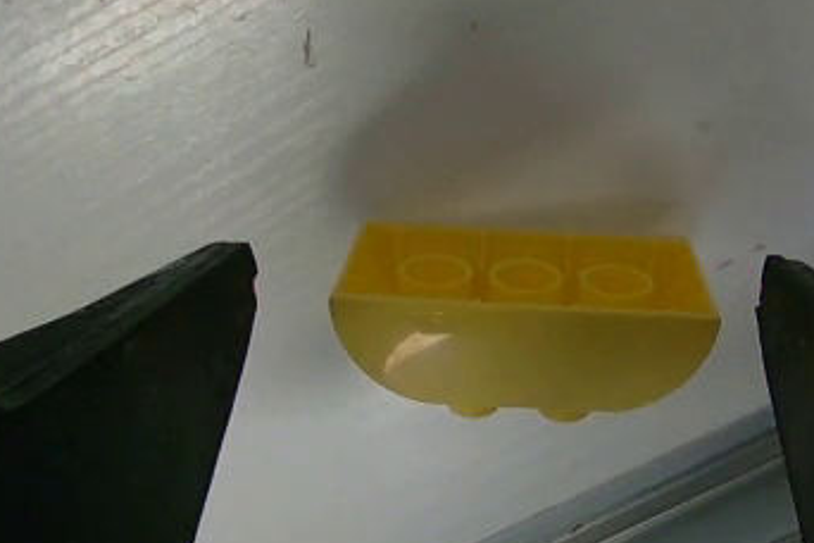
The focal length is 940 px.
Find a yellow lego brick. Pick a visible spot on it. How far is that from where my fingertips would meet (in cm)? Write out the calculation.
Where the fingertips would meet: at (499, 273), depth ≈ 14.9 cm
Yellow lego brick: at (477, 325), depth ≈ 15.6 cm
Forward = object depth - fingertip depth = 15.6 - 14.9 = 0.7 cm
Right of the fingertips ≈ -0.4 cm
Down from the fingertips ≈ 0.9 cm
Straight-line distance = √(forward² + right² + down²) = √(0.7² + (-0.4)² + 0.9²) = 1.2 cm
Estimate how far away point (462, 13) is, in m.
0.17
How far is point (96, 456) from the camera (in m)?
0.10
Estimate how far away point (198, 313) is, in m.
0.13
